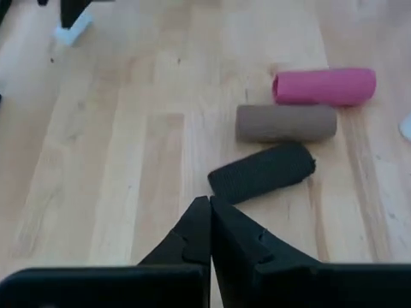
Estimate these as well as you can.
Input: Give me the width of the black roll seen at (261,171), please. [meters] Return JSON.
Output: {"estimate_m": 0.042}
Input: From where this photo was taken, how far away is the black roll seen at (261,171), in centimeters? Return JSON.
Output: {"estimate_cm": 27.8}
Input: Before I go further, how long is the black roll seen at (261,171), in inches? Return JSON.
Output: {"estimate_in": 4.2}
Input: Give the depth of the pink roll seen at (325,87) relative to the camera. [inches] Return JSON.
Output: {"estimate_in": 12.1}
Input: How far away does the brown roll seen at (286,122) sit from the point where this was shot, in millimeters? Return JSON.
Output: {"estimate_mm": 297}
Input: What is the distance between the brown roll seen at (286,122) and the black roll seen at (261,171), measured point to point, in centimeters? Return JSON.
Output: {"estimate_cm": 6.3}
